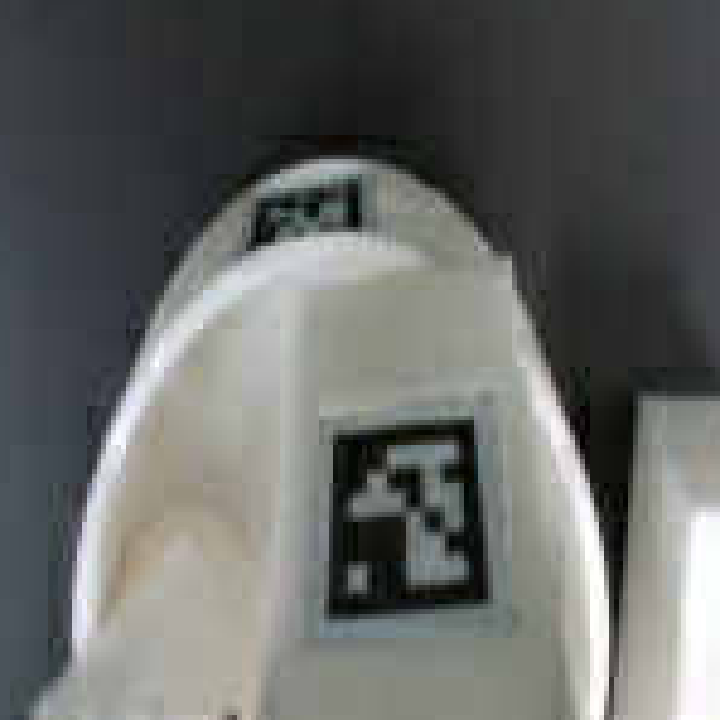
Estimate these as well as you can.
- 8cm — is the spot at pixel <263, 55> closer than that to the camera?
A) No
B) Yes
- A
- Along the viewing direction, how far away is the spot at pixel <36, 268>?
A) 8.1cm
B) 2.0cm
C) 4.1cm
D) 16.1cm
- D
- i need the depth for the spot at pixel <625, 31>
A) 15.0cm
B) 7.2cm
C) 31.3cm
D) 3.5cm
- A
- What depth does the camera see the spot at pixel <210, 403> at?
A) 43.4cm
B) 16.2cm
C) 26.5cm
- B
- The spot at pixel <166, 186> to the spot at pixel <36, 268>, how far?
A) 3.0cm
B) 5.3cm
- A
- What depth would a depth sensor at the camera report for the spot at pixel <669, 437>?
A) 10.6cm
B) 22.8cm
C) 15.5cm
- C
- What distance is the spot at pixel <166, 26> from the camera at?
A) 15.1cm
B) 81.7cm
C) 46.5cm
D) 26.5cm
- A
